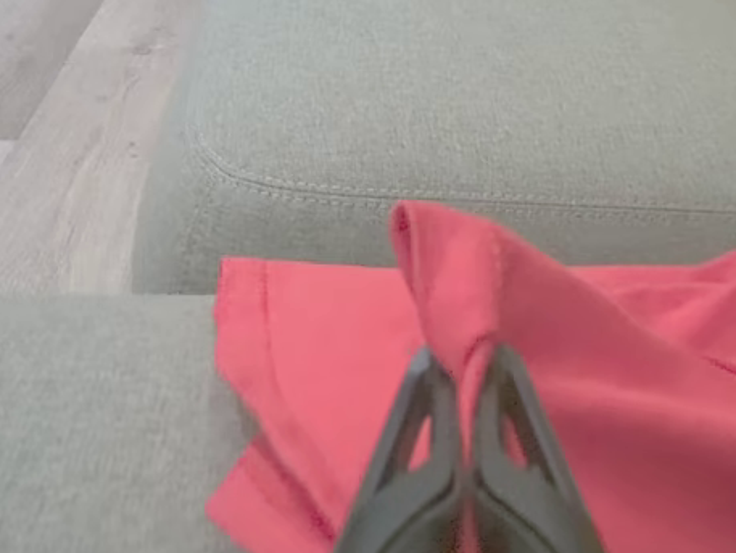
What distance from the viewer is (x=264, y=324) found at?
0.853 feet

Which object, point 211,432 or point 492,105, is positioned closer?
point 211,432

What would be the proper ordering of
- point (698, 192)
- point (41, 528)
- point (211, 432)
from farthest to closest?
point (698, 192), point (211, 432), point (41, 528)

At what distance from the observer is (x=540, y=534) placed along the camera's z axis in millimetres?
73

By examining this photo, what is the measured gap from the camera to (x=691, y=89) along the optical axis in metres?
0.512

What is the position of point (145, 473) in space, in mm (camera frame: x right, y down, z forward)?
(-60, 54, 222)

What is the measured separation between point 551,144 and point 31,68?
3.446 ft

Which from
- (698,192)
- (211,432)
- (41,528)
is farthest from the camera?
(698,192)

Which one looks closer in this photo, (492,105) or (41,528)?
(41,528)

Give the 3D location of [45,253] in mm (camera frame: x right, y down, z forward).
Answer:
(-352, -24, 913)

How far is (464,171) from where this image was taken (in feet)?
1.454

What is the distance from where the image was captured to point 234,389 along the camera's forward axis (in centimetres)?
23.6

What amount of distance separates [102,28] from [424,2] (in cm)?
100.9

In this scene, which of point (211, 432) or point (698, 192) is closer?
point (211, 432)

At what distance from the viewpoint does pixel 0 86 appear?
3.997 feet

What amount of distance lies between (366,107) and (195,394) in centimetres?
26.1

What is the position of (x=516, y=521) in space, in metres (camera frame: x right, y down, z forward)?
(0.015, 0.024, 0.076)

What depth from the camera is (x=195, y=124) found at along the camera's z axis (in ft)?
1.570

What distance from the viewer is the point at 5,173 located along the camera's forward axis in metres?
1.037

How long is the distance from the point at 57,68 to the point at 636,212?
1.088m

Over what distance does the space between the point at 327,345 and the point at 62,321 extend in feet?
0.323

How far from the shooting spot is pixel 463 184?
17.29 inches

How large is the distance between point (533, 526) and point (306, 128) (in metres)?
0.400
